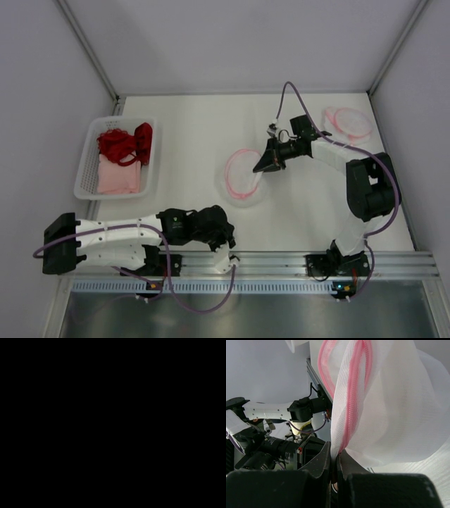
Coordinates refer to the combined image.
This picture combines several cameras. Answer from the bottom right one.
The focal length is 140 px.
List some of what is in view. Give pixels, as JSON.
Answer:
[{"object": "bag", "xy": [383, 410]}]

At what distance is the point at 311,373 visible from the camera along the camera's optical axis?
724 millimetres

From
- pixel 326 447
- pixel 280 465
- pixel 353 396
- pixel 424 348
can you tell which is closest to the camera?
pixel 353 396

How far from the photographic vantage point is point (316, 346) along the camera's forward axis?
1.682ft

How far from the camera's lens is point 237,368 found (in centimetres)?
62.5

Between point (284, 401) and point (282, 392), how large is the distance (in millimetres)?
74

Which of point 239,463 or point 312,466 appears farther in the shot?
point 239,463

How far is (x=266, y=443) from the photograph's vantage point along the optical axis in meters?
0.368

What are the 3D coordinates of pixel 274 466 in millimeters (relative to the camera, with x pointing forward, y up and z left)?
(352, -108, 163)

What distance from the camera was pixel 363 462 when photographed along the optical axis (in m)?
0.171

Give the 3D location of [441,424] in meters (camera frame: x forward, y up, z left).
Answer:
(0.150, 0.001, -0.114)

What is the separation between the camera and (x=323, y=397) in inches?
22.60

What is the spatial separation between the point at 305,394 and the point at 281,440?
1.911 ft

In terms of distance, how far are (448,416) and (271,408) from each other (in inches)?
21.16

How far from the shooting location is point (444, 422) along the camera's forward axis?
0.490 ft

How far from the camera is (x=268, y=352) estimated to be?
2.066 ft

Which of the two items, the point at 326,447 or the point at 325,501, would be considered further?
the point at 326,447

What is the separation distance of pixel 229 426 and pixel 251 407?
126 millimetres
